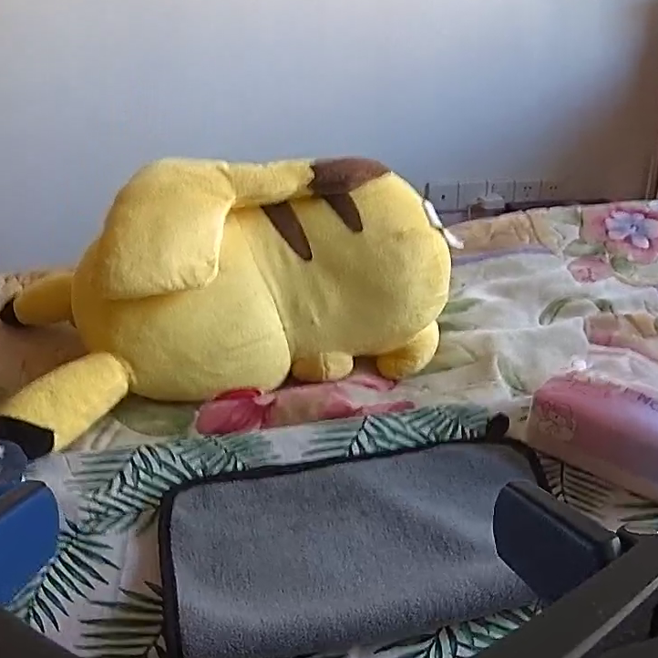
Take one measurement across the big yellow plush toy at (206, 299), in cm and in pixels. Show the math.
Real size ≈ 22.7 cm
Opposite edges: (176, 159), (226, 391)
Size in pixels = √((226 − 176)² + (391 − 159)²) = 237 px
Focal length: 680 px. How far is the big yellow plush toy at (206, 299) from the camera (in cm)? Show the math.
Distance = focal length × real size / size in pixels = 680 × 22.7 / 237 = 65.1 cm
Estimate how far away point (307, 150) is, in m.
1.634
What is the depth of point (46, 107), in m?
1.485
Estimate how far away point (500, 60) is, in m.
1.577
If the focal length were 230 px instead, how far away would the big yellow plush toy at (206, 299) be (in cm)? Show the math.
Distance = focal length × real size / size in pixels = 230 × 22.7 / 237 = 22.0 cm
